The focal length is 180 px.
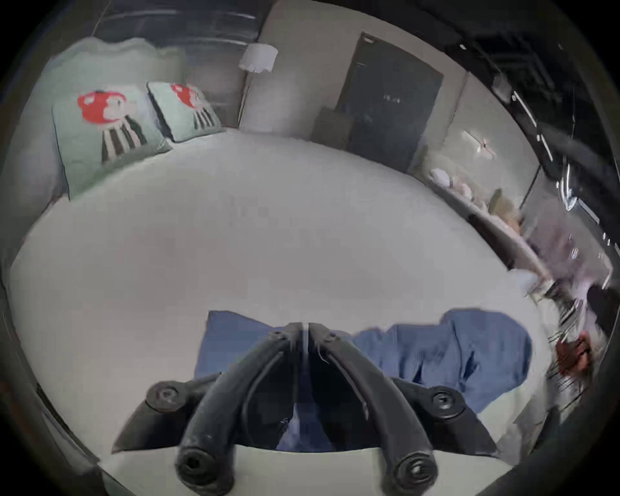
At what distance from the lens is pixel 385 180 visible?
0.75 metres

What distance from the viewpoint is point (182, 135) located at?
1.966ft

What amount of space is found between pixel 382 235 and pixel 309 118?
2.62 meters

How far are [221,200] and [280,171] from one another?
24.3 cm

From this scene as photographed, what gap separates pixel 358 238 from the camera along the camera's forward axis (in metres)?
0.32

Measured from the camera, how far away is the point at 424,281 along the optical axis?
0.863ft

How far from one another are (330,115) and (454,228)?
1.70 m

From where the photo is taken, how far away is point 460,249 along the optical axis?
1.361 feet

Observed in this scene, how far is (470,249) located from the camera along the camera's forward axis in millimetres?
443

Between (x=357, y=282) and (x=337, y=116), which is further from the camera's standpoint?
(x=337, y=116)

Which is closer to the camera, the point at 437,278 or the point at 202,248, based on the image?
the point at 202,248

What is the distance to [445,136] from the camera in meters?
2.16

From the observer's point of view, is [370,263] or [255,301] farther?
[370,263]

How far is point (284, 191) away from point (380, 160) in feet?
9.31

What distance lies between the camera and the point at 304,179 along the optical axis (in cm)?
48.2

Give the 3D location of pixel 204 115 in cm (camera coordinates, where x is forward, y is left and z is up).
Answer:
(69.6, 56.2, 70.3)

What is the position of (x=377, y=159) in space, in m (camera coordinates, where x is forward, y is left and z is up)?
(2.617, -1.071, 1.426)

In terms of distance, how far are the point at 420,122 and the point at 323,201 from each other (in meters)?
3.07

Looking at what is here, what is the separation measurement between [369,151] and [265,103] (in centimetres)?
174.1

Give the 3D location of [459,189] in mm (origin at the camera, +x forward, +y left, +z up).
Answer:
(2128, -2287, 906)

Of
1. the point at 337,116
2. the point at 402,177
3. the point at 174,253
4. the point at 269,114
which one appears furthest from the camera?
the point at 269,114

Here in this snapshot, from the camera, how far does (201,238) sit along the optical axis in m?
0.23

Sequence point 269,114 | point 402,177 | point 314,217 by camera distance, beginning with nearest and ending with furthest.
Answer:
point 314,217, point 402,177, point 269,114
